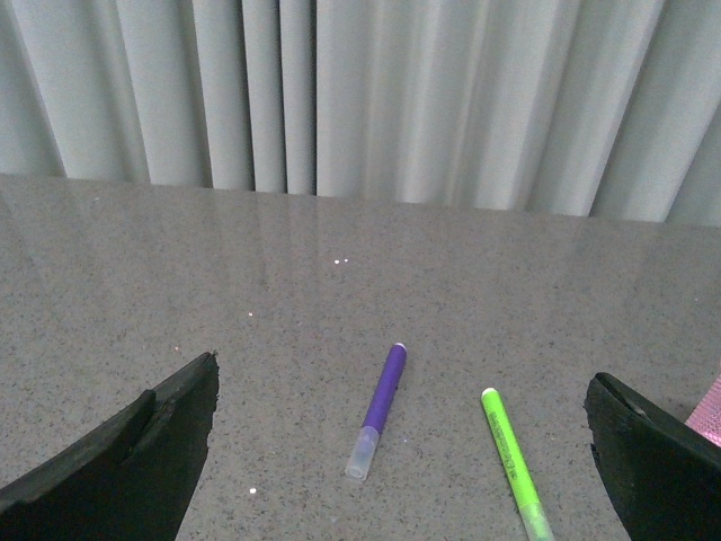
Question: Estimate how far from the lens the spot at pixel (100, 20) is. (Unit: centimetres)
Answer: 62.9 centimetres

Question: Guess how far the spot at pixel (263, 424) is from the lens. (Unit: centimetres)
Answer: 35.0 centimetres

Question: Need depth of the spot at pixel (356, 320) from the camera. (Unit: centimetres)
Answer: 45.8 centimetres

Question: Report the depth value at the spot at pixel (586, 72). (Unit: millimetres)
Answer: 619 millimetres

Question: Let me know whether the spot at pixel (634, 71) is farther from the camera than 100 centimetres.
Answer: No

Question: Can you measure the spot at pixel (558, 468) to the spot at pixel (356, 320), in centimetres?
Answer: 22.1 centimetres

